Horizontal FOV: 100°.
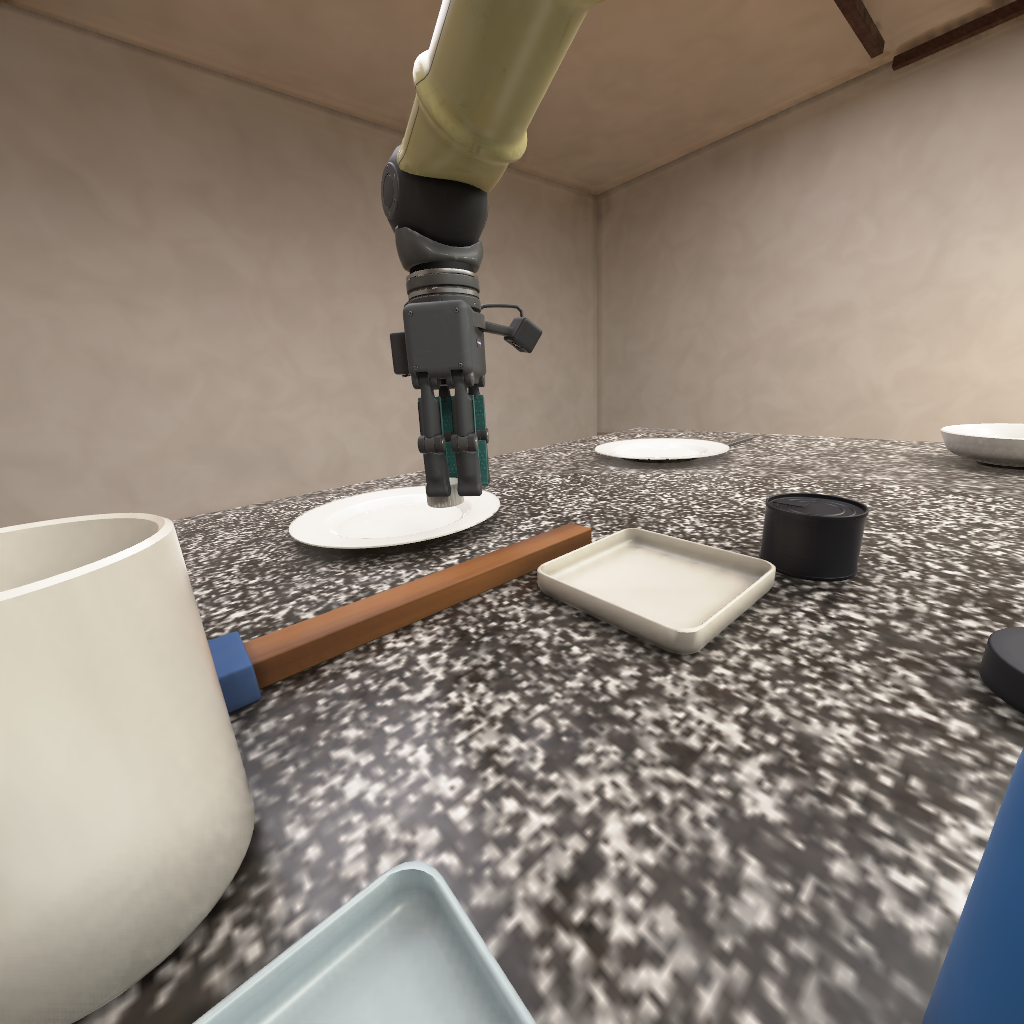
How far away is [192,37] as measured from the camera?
2817mm

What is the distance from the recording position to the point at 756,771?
188 millimetres

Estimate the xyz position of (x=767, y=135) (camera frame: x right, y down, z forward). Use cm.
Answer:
(249.7, -367.9, 419.2)

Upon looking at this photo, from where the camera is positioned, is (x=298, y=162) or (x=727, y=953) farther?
(x=298, y=162)

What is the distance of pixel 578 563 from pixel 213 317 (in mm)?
4150

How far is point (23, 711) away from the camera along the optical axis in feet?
0.34

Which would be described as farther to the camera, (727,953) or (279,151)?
(279,151)

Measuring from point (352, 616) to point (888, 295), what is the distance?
209.11 inches

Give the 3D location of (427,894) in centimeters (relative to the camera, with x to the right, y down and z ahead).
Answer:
(-2.8, 12.8, 14.3)

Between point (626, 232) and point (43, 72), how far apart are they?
5296mm

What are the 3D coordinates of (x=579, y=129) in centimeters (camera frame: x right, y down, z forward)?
(65.4, -370.7, 415.7)

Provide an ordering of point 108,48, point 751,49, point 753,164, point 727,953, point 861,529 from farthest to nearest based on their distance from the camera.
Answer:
point 753,164, point 751,49, point 108,48, point 861,529, point 727,953

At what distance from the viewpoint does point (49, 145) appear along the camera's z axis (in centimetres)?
269.7

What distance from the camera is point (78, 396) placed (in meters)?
2.98

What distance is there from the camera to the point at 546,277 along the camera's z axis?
17.814ft

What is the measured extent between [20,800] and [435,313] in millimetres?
339

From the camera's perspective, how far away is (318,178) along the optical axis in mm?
3654

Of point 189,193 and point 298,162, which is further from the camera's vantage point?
point 298,162

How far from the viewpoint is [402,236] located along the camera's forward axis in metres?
0.34

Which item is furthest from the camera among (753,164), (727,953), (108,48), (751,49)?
(753,164)

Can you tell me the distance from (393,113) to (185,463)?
347.5 cm

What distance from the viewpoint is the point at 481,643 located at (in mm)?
293

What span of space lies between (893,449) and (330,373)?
4174 mm
